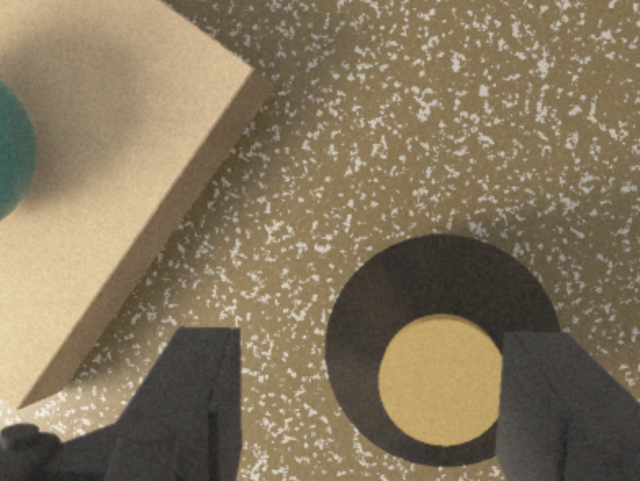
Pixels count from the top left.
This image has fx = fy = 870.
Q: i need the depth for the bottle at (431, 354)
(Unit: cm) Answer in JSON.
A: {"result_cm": 20}
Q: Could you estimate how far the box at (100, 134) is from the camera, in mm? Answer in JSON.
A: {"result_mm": 351}
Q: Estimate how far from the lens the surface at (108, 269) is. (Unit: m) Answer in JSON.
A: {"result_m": 0.35}
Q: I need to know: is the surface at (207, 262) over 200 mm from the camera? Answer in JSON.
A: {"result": true}
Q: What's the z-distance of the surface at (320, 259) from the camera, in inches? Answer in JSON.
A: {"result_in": 15}
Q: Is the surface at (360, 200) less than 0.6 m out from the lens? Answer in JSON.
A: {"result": true}
